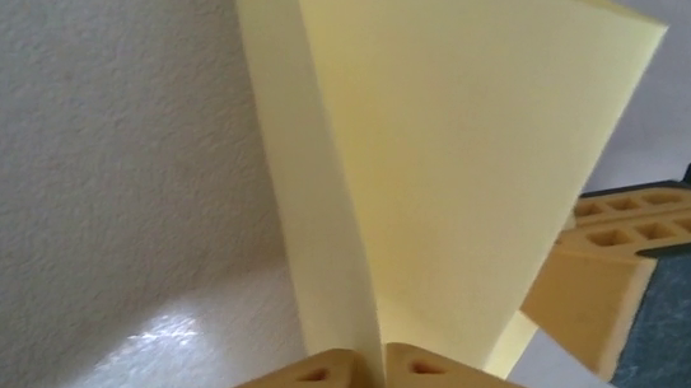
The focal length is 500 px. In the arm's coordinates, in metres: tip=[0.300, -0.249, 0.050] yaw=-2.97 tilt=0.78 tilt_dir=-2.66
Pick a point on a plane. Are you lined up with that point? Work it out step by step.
Plane: pixel (470, 139)
Spot straight below the gripper: (268, 304)
Gap right in the image ≈ 0.024 m
Gap up in the image ≈ 0.041 m
Image right, in the arm's axes = (cos(yaw), sin(yaw)) = (cos(-2.97), sin(-2.97)) = (-0.985, -0.171)
Image up, in the arm's axes = (-sin(yaw), cos(yaw)) = (0.171, -0.985)
Move = gap right · image right + gap up · image up = 0.024 · (-0.985, -0.171) + 0.041 · (0.171, -0.985) = (-0.017, -0.044) m
Goal = tip + move = (0.300, -0.249) + (-0.017, -0.044) = (0.283, -0.293) m
Distance to move = √((-0.017)² + (-0.044)²) = 0.047 m
Lined up (within 0.02 m)? 0.047 ≥ 0.02, so no
